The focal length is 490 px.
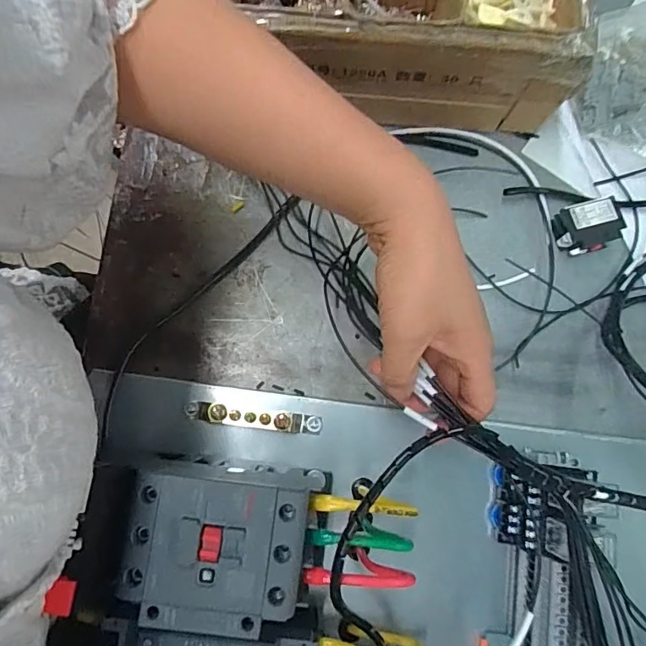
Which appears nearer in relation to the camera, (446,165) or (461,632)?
(461,632)

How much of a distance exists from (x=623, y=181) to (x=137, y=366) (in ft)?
1.464

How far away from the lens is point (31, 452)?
17.1 centimetres

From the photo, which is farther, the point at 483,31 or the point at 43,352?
the point at 483,31

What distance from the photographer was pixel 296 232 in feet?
1.350

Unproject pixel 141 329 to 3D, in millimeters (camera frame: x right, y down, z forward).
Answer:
(-147, 5, 396)

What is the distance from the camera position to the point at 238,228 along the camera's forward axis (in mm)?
414

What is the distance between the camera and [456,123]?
0.430 metres

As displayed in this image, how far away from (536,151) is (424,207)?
0.244m

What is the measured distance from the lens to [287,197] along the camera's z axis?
0.421 metres

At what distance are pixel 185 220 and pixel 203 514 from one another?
0.830ft

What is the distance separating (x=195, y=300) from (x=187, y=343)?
0.036 metres

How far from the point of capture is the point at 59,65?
0.198 metres

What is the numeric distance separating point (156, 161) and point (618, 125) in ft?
1.318

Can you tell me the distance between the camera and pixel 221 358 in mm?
395

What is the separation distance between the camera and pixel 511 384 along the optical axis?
39.7cm

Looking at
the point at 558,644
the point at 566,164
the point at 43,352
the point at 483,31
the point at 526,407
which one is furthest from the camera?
the point at 566,164

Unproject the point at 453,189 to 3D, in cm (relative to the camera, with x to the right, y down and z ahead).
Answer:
(11.4, -11.6, 42.9)

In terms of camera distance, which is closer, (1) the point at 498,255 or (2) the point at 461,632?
(2) the point at 461,632

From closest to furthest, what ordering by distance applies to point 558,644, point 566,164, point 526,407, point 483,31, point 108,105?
1. point 108,105
2. point 558,644
3. point 483,31
4. point 526,407
5. point 566,164

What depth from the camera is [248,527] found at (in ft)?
0.835

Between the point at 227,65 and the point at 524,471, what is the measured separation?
27.9 centimetres

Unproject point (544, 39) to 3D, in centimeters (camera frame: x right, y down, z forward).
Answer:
(15.6, -20.1, 34.7)
